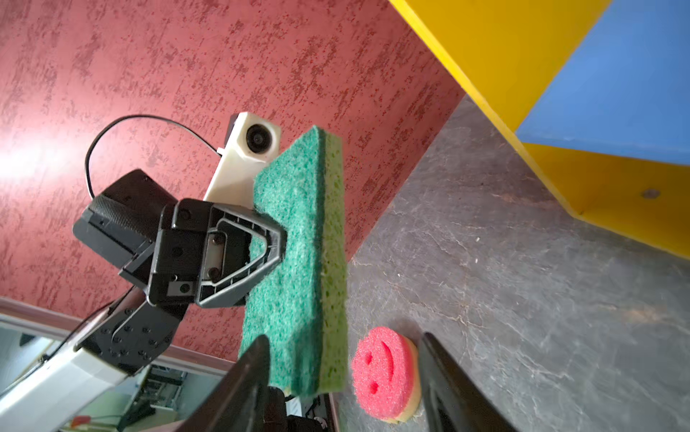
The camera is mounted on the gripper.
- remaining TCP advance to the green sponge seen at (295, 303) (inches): 0.7
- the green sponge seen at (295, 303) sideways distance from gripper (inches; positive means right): -0.7
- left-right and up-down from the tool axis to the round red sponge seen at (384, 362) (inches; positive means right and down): 2.4, 8.8
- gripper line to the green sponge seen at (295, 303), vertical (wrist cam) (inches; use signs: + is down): -0.2
